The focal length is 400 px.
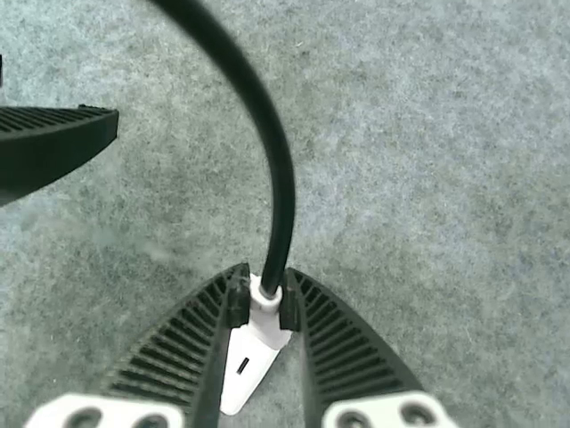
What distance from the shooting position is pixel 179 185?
0.20 metres

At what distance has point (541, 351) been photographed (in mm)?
173

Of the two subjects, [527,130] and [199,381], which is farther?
[527,130]

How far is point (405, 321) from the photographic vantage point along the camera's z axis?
178 mm

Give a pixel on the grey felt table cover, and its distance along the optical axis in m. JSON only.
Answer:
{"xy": [445, 134], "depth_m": 0.196}

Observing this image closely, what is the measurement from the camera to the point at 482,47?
20.4cm

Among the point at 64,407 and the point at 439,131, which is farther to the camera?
the point at 439,131

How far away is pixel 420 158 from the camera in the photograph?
194 mm

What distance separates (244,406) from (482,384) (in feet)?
0.33

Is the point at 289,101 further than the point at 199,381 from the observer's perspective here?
Yes

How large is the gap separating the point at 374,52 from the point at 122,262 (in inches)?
6.36

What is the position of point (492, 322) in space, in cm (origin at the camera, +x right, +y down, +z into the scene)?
(9.2, 4.9, 17.7)

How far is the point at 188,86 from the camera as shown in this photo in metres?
0.21

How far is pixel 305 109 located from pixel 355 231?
0.07 m

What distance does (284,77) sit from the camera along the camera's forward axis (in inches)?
8.08

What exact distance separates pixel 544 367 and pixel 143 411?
0.566 feet

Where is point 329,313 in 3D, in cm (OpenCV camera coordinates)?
(1.3, 2.8, 10.9)

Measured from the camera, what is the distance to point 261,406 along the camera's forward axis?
0.17 meters

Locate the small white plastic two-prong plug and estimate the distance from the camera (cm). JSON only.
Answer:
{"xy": [251, 350], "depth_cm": 16.2}
